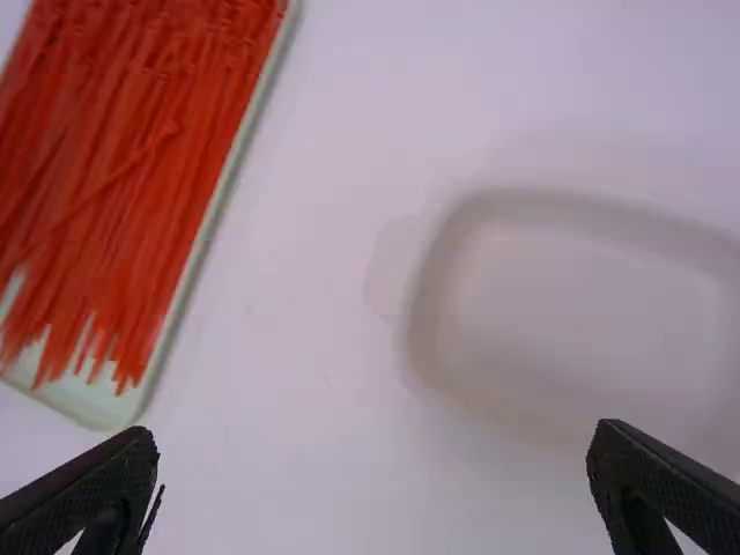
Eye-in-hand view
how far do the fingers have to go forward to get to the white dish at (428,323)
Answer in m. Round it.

roughly 0.18 meters

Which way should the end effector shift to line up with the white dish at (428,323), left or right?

right

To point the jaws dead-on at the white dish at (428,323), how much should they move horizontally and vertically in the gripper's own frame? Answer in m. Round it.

right 0.03 meters, down 0.08 meters

